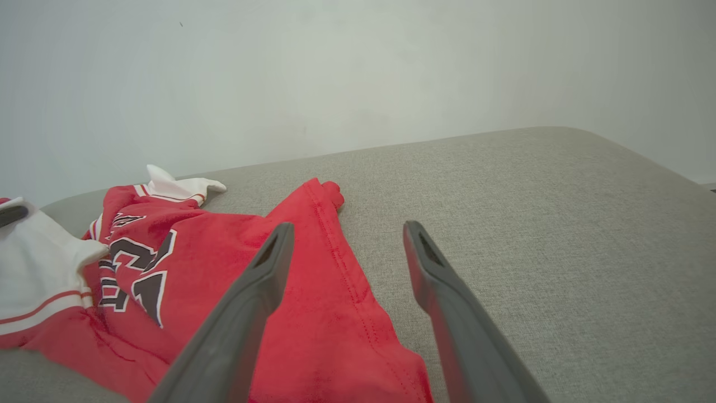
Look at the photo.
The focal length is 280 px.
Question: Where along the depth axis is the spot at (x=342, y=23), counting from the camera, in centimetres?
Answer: 51.0cm

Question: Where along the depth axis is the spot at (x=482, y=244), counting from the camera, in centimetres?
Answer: 22.5cm

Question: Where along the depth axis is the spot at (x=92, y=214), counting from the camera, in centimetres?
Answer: 39.1cm

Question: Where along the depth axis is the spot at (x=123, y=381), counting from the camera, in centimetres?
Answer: 17.2cm

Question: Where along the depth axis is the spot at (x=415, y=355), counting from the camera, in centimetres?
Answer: 15.0cm

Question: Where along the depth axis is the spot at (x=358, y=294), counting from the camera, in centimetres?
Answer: 19.8cm

